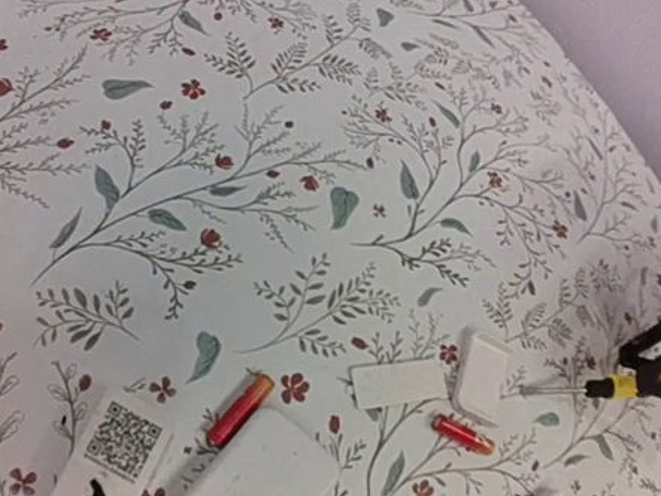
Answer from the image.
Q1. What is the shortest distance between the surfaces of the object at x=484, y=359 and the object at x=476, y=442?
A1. 1.0 cm

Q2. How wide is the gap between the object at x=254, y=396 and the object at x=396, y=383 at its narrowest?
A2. 4.9 cm

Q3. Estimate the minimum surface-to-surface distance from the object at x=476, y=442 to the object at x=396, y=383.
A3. 1.2 cm

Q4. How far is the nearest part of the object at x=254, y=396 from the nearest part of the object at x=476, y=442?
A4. 9.8 cm

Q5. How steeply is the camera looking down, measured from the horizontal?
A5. 55 deg

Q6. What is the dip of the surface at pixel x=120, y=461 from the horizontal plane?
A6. 1 deg

